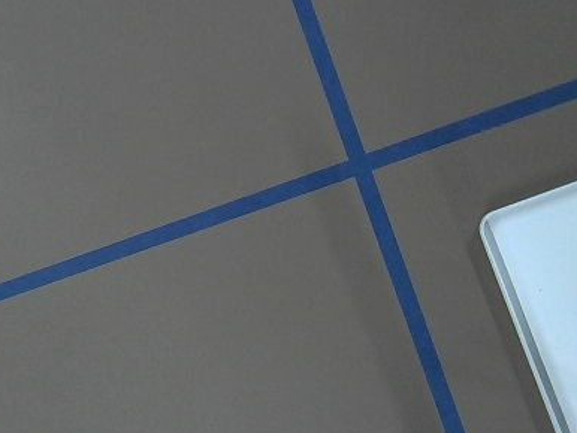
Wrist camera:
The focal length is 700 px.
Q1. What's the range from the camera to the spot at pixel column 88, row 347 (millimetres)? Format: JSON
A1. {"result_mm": 407}

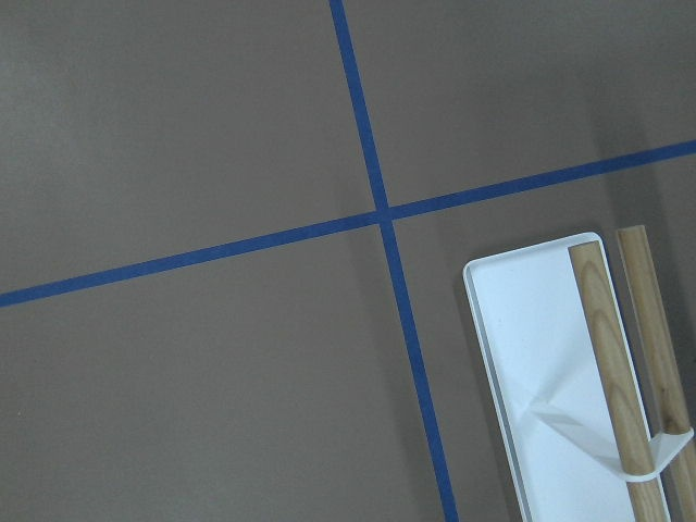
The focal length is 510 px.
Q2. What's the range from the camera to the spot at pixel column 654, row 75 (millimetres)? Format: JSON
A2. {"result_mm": 384}

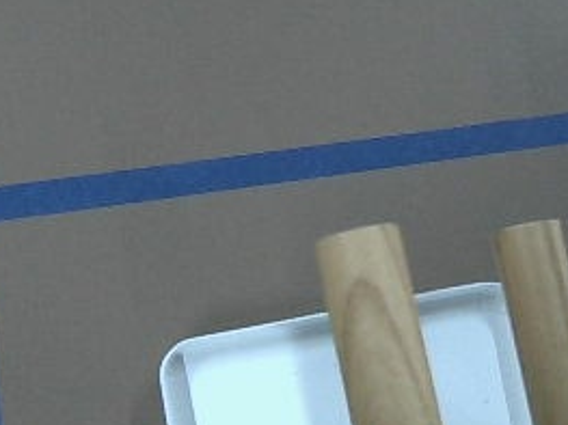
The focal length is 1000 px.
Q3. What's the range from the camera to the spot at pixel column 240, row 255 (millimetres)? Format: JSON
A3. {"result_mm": 295}

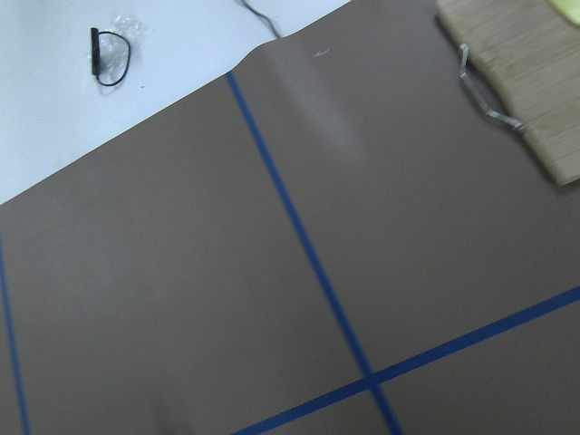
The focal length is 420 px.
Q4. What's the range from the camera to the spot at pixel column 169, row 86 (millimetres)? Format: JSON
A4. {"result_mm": 700}

